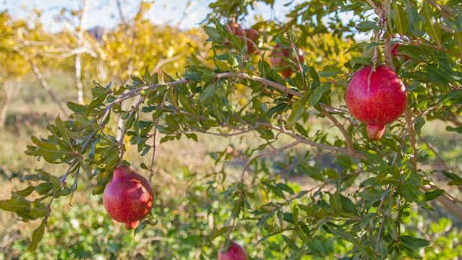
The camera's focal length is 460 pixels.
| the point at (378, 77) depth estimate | 639 mm |
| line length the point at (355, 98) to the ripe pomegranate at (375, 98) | 27 mm |
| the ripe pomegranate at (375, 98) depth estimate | 635 mm |
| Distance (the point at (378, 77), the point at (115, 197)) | 419 mm |
